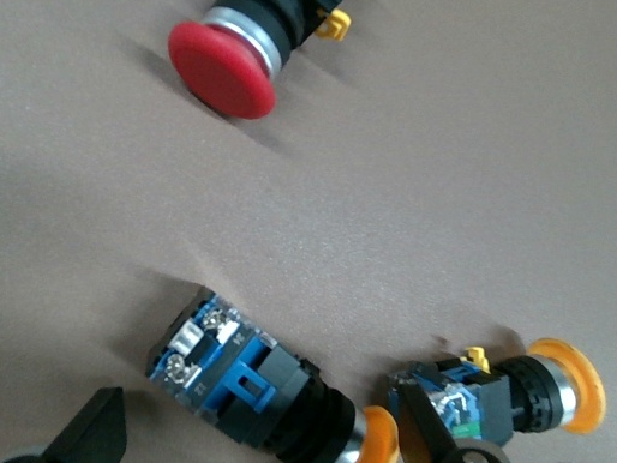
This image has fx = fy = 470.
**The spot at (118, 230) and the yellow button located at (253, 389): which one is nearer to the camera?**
yellow button located at (253, 389)

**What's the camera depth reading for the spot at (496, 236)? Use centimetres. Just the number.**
21.0

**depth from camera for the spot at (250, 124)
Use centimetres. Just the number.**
17.0

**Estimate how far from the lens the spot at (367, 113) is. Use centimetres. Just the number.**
18.8

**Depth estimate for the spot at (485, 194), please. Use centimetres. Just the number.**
20.8

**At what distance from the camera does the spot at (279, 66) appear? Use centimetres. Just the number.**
14.8

